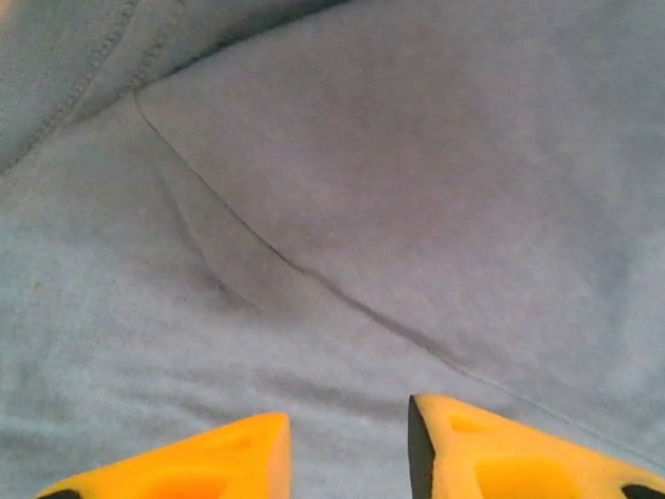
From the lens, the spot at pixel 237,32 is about 4 in away.
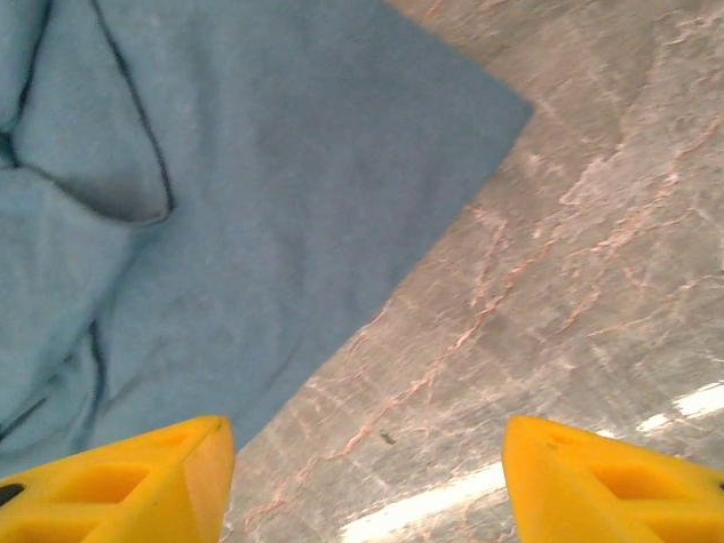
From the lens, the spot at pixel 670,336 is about 6 in away.
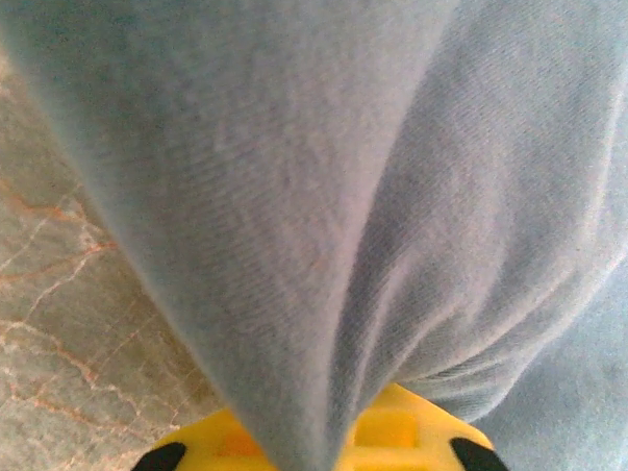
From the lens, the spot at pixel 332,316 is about 3 in away.
